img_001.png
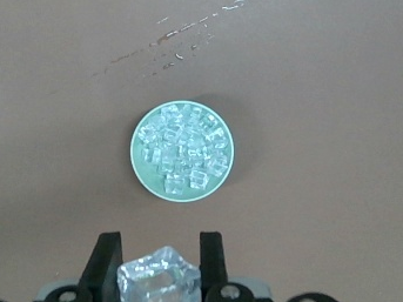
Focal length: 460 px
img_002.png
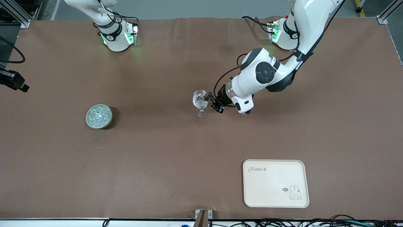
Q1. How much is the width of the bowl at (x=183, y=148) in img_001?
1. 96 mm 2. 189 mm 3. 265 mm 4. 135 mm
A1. 4

